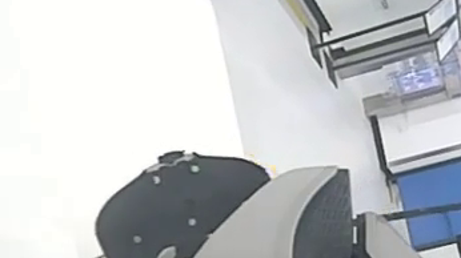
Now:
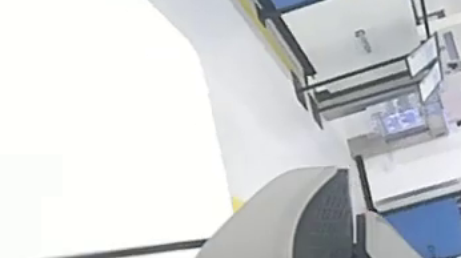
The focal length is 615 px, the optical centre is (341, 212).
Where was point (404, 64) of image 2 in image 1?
[421, 21]
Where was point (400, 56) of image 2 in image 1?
[418, 13]
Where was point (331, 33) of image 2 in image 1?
out of view
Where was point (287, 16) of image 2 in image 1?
out of view
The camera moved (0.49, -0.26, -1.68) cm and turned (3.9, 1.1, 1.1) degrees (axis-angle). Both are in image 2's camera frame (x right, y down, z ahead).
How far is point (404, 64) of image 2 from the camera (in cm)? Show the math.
In image 1: (421, 21)
Lens distortion: small
With the camera's turn undone = (421, 21) rotated by (-3.9, -1.1, -1.1) degrees = (404, 65)
Parallax in y = 65 − 64 = 1 px, too small to triangulate
Depth ≈ 361.6 cm
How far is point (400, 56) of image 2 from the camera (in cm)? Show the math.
In image 1: (418, 13)
Lens distortion: small
With the camera's turn undone = (418, 13) rotated by (-3.9, -1.1, -1.1) degrees = (401, 57)
Parallax in x = 401 − 400 = 1 px, too small to triangulate
Depth ≈ 369.4 cm
